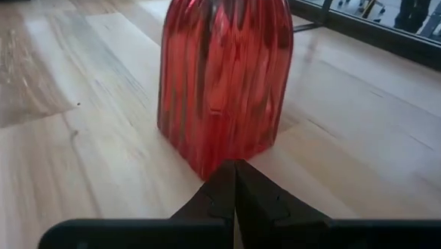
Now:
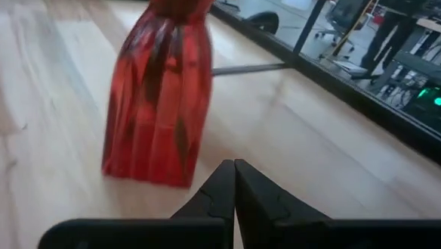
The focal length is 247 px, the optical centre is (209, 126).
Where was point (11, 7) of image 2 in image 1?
[46, 11]
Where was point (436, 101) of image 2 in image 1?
out of view
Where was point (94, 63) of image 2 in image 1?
[128, 46]
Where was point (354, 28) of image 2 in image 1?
out of view
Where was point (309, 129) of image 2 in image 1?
[353, 79]
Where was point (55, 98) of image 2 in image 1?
[99, 78]
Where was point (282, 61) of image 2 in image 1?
[310, 22]
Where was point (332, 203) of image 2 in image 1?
[392, 144]
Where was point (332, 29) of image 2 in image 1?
out of view
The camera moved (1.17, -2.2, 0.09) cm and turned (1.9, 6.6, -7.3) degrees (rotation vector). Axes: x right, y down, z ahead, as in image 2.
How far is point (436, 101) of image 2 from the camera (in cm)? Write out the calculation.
Match in image 1: out of view, so can't triangulate
Estimated depth ≈ 205.7 cm
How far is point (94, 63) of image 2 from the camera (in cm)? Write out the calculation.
Match in image 1: (128, 46)
Lens distortion: small
With the camera's turn undone = (128, 46) rotated by (-1.9, -6.6, 7.3) degrees = (107, 40)
Shift in y = 40 - 63 = -23 px
Pixels from centre = 40 - 126 = -86 px
Depth = (focal length * move down - pixels from centre * move ahead) / shift = (247 * (-2.2) - (-86) * 0.09) / (-23) = (-543.4 - (-7.74)) / (-23) = -535.66 / (-23) = 23.3 cm
